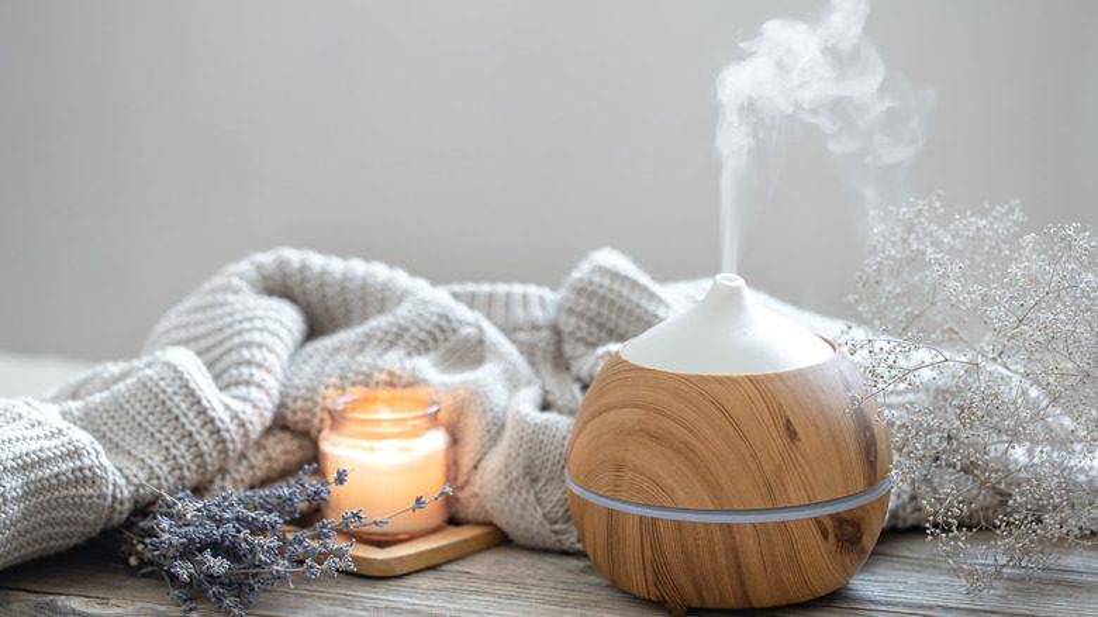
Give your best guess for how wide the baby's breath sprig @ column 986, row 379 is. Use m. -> 0.117
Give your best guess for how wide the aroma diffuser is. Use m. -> 0.162
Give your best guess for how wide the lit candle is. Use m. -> 0.072
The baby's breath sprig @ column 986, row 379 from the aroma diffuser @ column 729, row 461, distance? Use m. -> 0.162
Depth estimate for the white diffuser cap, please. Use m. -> 0.782
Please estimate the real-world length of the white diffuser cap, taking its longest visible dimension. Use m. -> 0.103
